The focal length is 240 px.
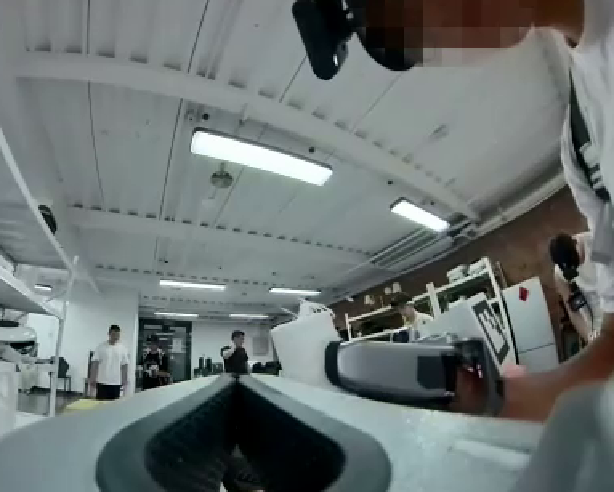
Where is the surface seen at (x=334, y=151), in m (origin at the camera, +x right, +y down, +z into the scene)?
(0.293, -0.934, 2.406)

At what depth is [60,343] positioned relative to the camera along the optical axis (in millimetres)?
1170

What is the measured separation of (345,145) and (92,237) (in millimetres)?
3568

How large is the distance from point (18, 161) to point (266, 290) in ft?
14.532

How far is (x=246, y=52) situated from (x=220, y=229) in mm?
2333

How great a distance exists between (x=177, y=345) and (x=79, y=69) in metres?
4.594

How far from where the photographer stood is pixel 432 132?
7.873 feet

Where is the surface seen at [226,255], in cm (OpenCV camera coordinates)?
(-129.7, 15.3, 380.4)

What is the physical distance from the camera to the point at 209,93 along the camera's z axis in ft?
4.757

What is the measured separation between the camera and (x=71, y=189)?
6.125 feet

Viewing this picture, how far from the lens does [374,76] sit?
1767mm

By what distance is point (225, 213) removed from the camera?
296.4 centimetres

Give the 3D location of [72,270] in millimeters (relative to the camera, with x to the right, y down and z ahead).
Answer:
(-1895, 185, 1385)

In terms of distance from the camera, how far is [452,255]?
4528 mm

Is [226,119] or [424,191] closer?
[226,119]

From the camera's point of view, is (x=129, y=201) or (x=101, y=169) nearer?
(x=101, y=169)

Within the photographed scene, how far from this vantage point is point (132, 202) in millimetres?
2357

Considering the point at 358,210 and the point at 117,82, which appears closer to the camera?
the point at 117,82

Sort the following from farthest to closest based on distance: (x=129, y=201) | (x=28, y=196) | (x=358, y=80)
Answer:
(x=129, y=201)
(x=358, y=80)
(x=28, y=196)

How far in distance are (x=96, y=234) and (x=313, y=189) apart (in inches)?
121.51

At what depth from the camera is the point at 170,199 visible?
8.170 feet

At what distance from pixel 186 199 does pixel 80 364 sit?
4.269 metres

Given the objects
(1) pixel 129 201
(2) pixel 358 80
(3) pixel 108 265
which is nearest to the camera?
(2) pixel 358 80
